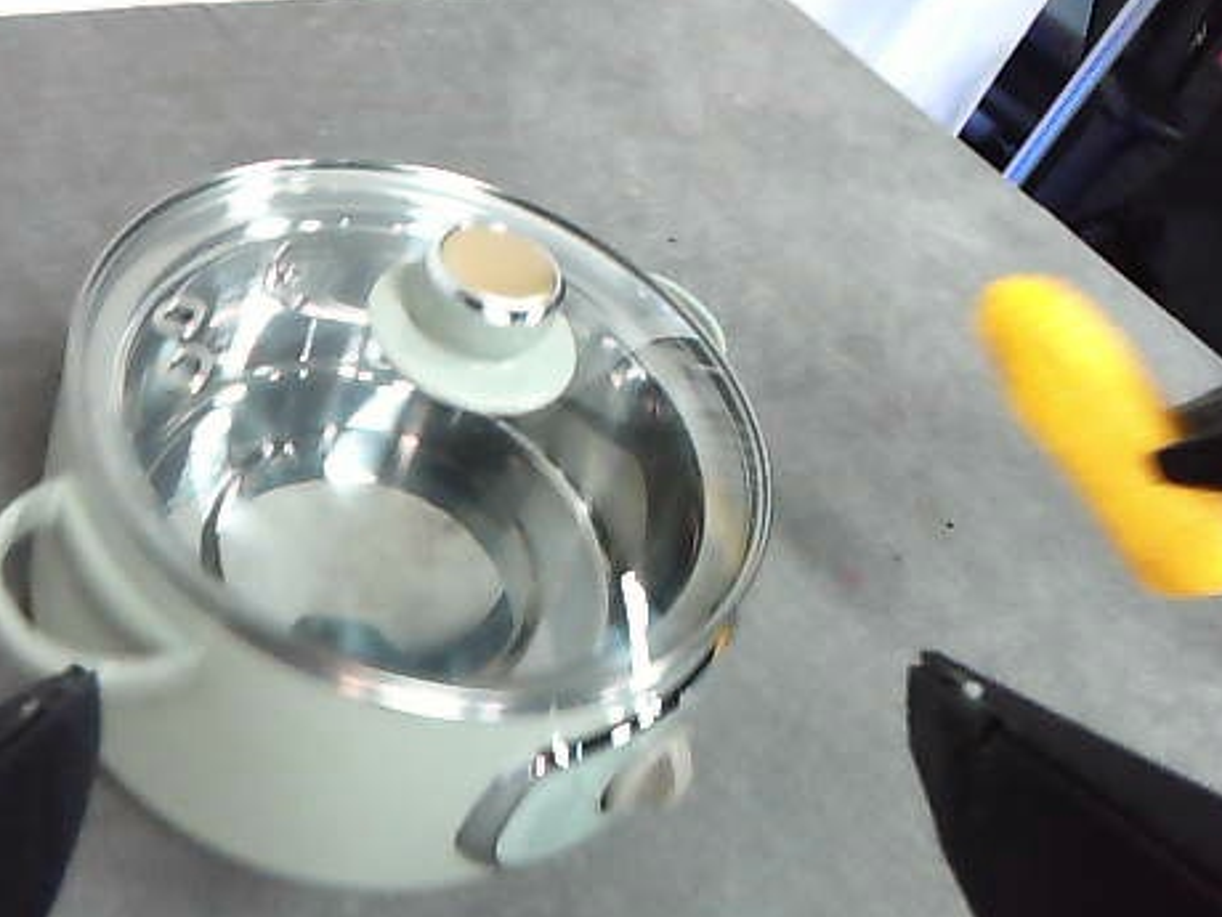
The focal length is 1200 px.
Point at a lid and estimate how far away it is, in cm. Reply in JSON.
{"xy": [407, 426], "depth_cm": 51.8}
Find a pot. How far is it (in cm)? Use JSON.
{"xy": [394, 522], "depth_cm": 53.1}
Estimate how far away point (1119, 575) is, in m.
0.683
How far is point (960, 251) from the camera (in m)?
0.881
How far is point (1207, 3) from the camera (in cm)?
140.2
